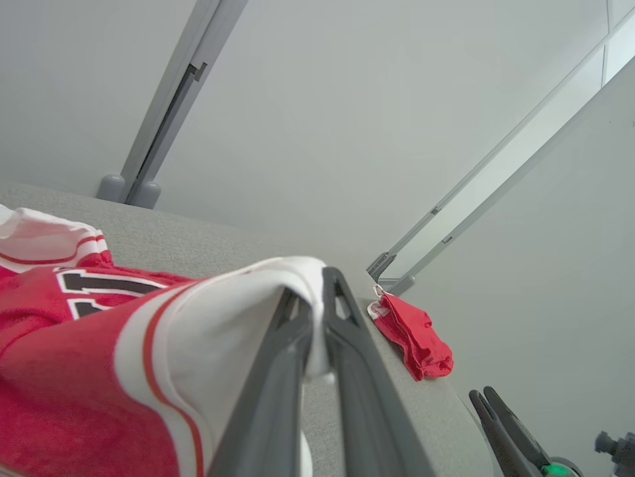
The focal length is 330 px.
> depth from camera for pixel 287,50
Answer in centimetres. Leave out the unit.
51.7
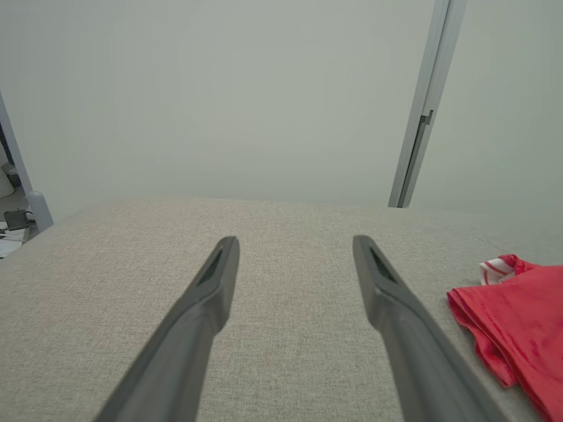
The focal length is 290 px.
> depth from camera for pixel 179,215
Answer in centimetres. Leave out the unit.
45.8
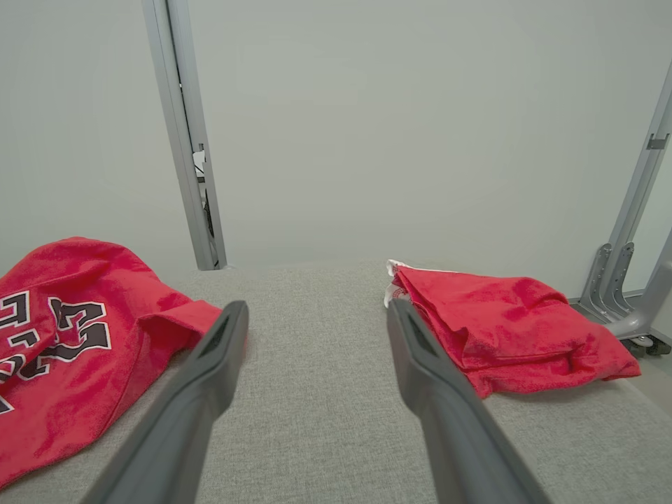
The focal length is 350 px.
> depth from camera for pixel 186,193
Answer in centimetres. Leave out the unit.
60.5
